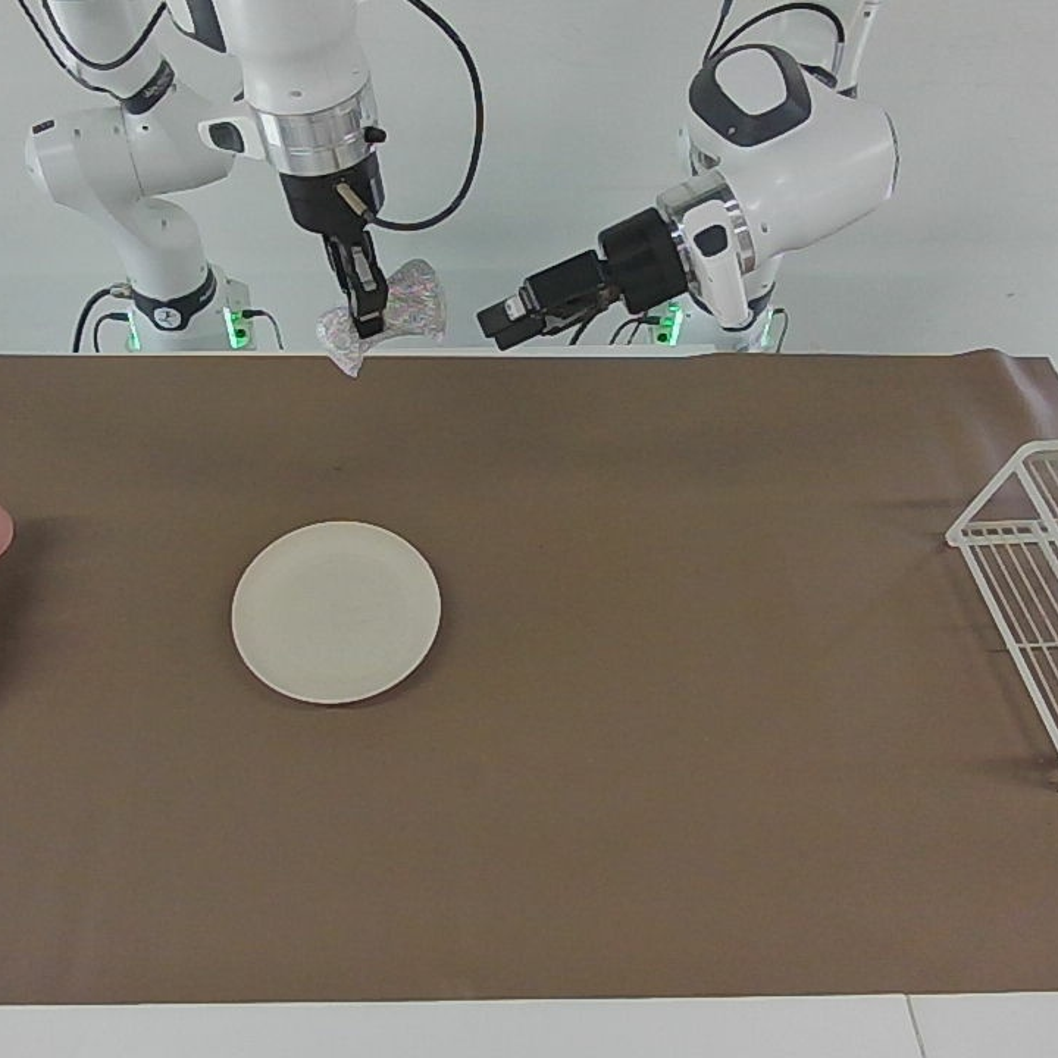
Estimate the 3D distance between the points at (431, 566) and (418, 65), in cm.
98.9
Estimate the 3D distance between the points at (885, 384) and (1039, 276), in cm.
109.1
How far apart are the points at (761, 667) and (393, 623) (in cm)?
40.4
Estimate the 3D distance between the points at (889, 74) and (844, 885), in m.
1.427
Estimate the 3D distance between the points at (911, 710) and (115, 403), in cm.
102.1
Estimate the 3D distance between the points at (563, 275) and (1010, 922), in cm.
71.6
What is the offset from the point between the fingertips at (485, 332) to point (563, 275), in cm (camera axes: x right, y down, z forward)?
5.7, -2.6, -8.4
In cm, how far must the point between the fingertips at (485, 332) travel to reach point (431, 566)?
33.5
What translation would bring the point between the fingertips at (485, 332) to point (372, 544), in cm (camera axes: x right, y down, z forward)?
-12.2, 18.6, 27.0
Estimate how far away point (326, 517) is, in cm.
108.5
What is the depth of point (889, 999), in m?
0.788
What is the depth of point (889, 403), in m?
1.209
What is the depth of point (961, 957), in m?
0.811
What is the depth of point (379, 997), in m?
0.782
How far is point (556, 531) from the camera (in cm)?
108.0
